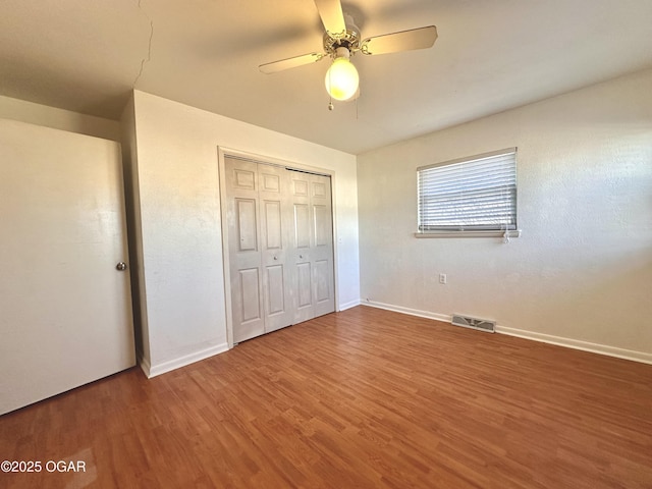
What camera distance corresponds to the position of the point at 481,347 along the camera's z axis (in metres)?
2.50

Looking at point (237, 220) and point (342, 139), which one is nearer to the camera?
point (237, 220)

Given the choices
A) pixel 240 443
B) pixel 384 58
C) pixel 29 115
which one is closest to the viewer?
pixel 240 443

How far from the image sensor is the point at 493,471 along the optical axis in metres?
1.23

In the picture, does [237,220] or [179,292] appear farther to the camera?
[237,220]

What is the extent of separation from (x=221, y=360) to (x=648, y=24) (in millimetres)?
4004

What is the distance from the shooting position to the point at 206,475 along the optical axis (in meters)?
1.26

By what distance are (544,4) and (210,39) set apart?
6.38 feet

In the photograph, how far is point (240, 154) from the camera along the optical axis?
8.92 feet

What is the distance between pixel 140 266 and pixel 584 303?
4101 millimetres

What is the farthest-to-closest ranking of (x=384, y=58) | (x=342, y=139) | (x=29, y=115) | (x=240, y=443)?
(x=342, y=139) → (x=29, y=115) → (x=384, y=58) → (x=240, y=443)

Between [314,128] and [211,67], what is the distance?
4.39ft

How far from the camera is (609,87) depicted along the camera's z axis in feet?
7.16

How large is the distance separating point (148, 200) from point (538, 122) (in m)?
3.76

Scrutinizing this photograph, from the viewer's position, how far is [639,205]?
6.94ft

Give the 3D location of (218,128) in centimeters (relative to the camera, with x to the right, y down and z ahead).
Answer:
(-110, -118, 256)

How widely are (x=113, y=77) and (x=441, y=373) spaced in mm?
3493

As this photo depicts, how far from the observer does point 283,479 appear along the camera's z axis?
4.02 feet

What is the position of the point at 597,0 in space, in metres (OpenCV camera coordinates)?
(1.47, -1.32, 1.36)

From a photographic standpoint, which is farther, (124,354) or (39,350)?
(124,354)

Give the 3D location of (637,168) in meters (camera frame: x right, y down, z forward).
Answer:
(2.62, -0.64, 2.11)

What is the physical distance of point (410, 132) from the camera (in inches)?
126

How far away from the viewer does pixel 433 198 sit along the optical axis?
3.29 metres
